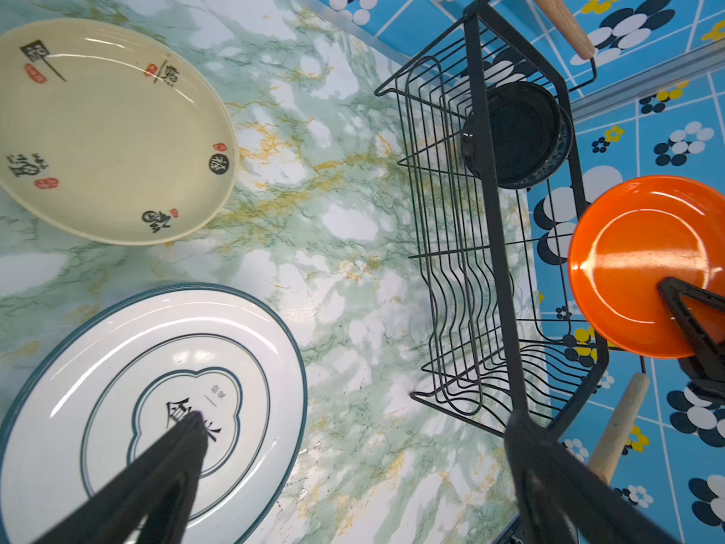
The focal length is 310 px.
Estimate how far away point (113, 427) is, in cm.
19.3
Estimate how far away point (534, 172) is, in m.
0.482
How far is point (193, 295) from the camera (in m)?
0.221
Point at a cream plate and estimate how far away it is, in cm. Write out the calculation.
Location: (96, 129)
Edge pixels: (52, 224), (151, 38)
Apparent size = sqrt((151 - 52)^2 + (224 - 38)^2) = 211 px
Actual size ≈ 15.4 cm
Depth = focal length * actual size / apparent size = 310 * 15.4 / 211 = 22.6 cm
